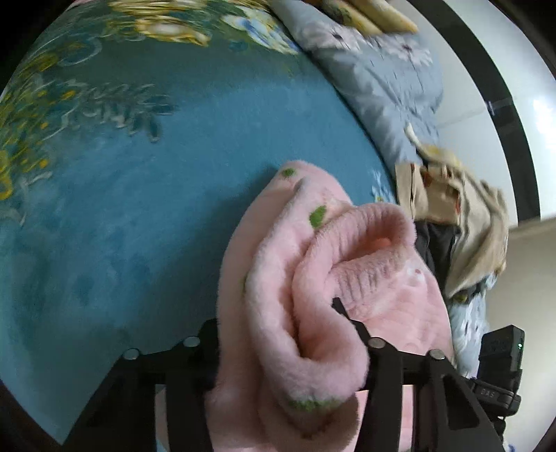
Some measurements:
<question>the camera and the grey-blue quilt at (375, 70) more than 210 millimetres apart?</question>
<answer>Yes.</answer>
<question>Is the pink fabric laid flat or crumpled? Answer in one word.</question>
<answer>Crumpled</answer>
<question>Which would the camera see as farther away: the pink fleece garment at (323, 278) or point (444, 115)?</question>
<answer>point (444, 115)</answer>
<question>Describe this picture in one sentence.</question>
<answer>A black gripper is at a bunched-up piece of soft pink fabric on a teal floral bedspread, with other fabrics piled in the background.</answer>
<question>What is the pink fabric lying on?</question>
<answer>It is lying on a teal cloth with a floral pattern.</answer>
